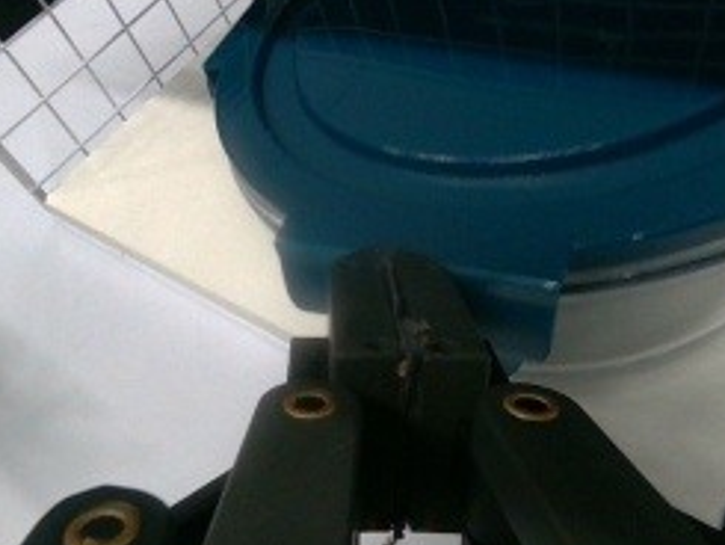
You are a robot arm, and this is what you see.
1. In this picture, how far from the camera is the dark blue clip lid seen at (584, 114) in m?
0.103 m
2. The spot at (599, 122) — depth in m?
0.101 m
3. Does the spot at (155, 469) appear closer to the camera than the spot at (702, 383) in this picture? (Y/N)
N
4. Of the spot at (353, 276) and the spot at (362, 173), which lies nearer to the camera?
the spot at (353, 276)
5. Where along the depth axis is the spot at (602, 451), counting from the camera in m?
0.066 m
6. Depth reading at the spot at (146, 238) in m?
0.235 m
